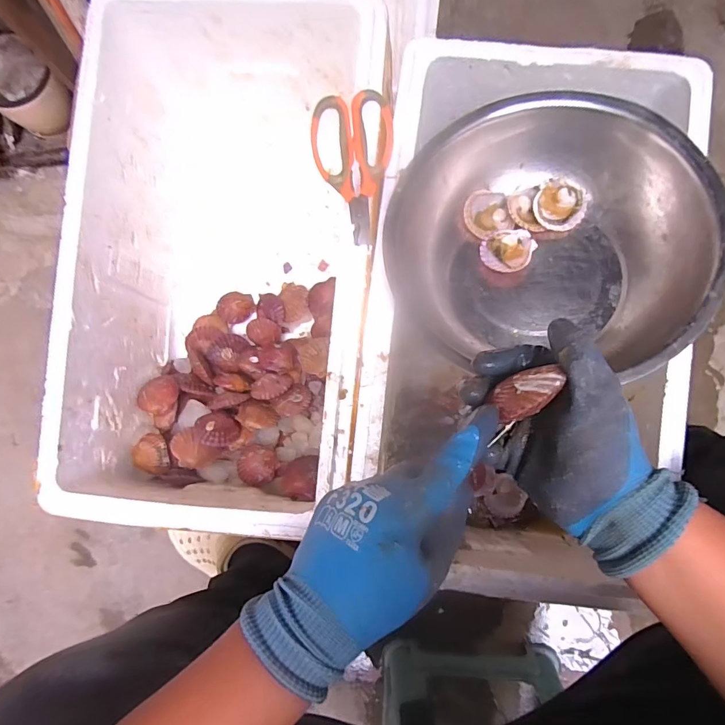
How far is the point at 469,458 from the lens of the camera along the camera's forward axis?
27.0 cm

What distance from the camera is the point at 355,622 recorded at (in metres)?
0.237

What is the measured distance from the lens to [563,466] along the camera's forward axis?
0.869 feet

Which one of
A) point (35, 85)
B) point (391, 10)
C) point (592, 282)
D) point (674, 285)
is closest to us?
point (674, 285)

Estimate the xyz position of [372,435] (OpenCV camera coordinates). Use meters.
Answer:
(0.014, 0.091, 0.528)

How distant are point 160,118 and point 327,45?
0.272 meters

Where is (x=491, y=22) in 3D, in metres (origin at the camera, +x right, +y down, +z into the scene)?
(0.245, -0.618, 0.893)

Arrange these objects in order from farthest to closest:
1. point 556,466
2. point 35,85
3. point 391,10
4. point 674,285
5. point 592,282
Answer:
point 35,85 → point 391,10 → point 592,282 → point 674,285 → point 556,466

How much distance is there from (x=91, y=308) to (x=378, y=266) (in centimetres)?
38.0

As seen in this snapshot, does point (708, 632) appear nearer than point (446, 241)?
Yes

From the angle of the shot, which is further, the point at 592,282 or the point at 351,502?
the point at 592,282

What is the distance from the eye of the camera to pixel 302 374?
75.3 cm

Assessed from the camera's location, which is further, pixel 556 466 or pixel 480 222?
pixel 480 222

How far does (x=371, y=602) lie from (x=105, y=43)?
750 millimetres

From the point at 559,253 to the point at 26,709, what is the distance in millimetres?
699

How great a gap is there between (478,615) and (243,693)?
2.007 feet

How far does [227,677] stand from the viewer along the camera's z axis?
0.230 m

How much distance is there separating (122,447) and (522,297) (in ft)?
1.997

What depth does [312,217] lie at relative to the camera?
0.848 meters

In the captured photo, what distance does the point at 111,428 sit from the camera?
65.6 cm

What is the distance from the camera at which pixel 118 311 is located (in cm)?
67.5

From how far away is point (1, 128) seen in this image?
2.866 ft

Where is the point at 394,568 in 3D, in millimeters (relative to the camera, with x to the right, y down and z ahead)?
(19, 119, 241)
